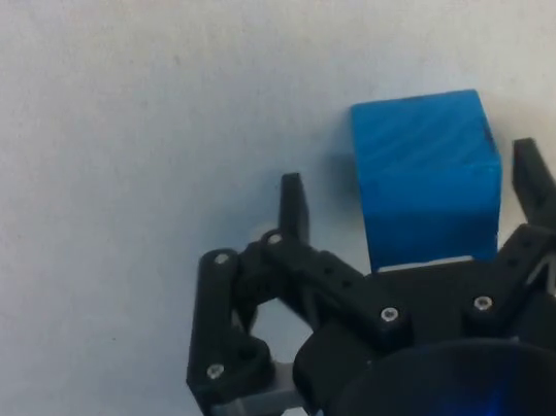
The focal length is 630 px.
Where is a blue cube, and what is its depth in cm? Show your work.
Location: (429, 164)
Edge pixels: (360, 188), (501, 171)
Apparent size = sqrt((501 - 360)**2 + (188 - 171)**2) = 142 px
Real size ~ 4.9 cm
Depth = focal length * real size / apparent size = 630 * 4.9 / 142 = 21.7 cm
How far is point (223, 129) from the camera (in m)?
0.259
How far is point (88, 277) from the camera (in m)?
0.319
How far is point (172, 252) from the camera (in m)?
0.308
